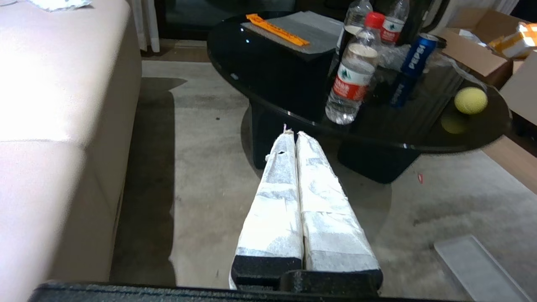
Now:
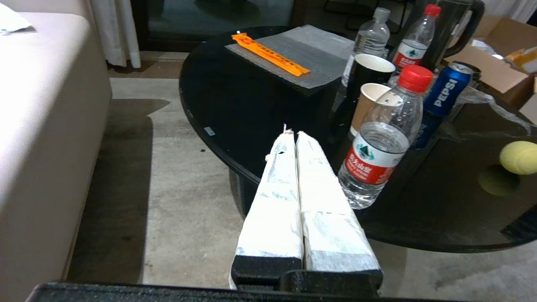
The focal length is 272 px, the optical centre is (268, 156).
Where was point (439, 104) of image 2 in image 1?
[412, 66]
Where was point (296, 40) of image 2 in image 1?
[299, 21]
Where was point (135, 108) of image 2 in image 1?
[157, 85]
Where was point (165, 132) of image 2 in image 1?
[184, 104]
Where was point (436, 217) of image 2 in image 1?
[399, 132]
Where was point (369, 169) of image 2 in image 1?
[348, 86]
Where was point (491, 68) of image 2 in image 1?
[475, 54]
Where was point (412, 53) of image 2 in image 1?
[392, 27]
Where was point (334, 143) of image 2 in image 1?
[327, 89]
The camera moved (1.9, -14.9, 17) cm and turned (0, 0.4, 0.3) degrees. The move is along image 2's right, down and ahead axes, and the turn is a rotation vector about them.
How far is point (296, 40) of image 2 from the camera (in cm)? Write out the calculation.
Match in image 1: (299, 21)
Lens distortion: small
Corrected for the turn = (299, 21) rotated by (0, -0.4, -0.3) degrees = (296, 21)
Shift in y = 21 − 40 = -19 px
Pixels from centre = 21 − 156 = -135 px
Depth = (focal length × move down − pixels from centre × move ahead) ÷ shift = (272 × (-14.9) − (-135) × 17) ÷ (-19) = (-4052.8 − (-2295)) ÷ (-19) = -1757.8 ÷ (-19) = 92.5 cm
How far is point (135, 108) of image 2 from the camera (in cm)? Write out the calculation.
Match in image 1: (157, 85)
Lens distortion: small
Corrected for the turn = (157, 85) rotated by (0, -0.4, -0.3) degrees = (154, 85)
Shift in y = 85 − 108 = -23 px
Pixels from centre = 85 − 156 = -71 px
Depth = (focal length × move down − pixels from centre × move ahead) ÷ shift = (272 × (-14.9) − (-71) × 17) ÷ (-23) = (-4052.8 − (-1207)) ÷ (-23) = -2845.8 ÷ (-23) = 123.7 cm
